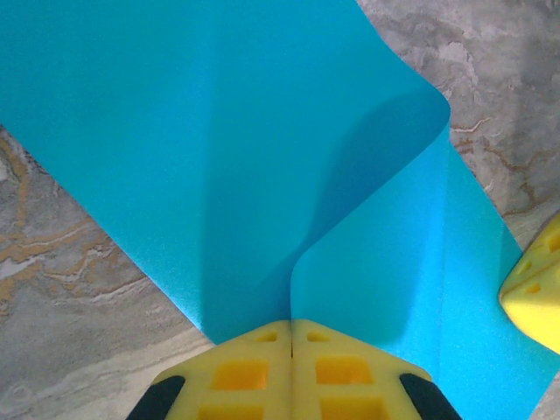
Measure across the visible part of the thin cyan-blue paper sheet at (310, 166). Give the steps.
Actual span ≈ 9.9 cm
Endpoints: (171, 299), (412, 69)
Span in pixels = √((412 − 171)² + (299 − 69)²) = 333 px
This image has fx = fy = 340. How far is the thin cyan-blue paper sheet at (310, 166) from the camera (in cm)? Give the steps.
Depth = focal length × actual span ÷ span in pixels = 340 × 9.9 ÷ 333 = 10.1 cm
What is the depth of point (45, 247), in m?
0.077
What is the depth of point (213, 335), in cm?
8.8
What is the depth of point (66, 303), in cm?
7.8
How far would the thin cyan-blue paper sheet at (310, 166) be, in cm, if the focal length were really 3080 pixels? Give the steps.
Depth = focal length × actual span ÷ span in pixels = 3080 × 9.9 ÷ 333 = 91.6 cm
